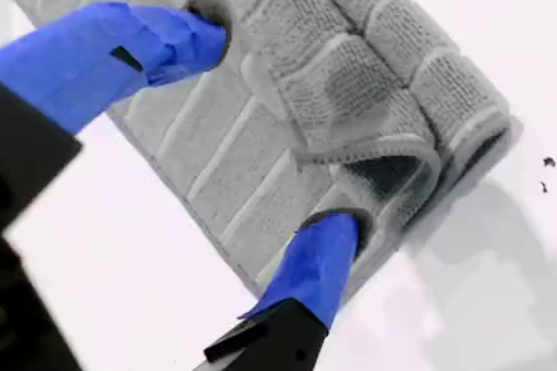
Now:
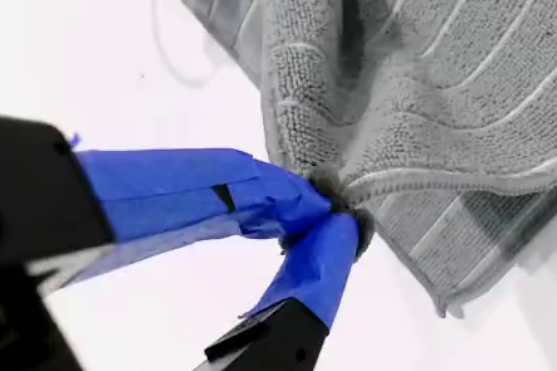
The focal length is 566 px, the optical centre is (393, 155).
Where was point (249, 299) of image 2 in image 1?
[107, 303]
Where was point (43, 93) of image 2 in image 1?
out of view
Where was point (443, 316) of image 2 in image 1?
hidden
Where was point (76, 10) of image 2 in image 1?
out of view
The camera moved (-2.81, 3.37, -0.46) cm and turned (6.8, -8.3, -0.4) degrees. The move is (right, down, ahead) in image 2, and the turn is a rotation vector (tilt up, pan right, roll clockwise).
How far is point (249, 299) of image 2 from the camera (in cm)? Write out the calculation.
Same point in image 1: (107, 303)
Lens distortion: small
With the camera's turn undone = (107, 303) rotated by (-6.8, 8.3, 0.4) degrees = (194, 364)
Shift in y = 364 - 299 = 65 px
Pixels from centre = 364 - 155 = 209 px
Depth = (focal length * move down - pixels from centre * move ahead) / shift = (566 * 3.37 - 209 * (-0.46)) / 65 = (1907.42 - (-96.14)) / 65 = 2003.56 / 65 = 30.8 cm
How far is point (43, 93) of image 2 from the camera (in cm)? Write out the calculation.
Same point in image 1: out of view, so can't triangulate
Estimated depth: about 45.8 cm
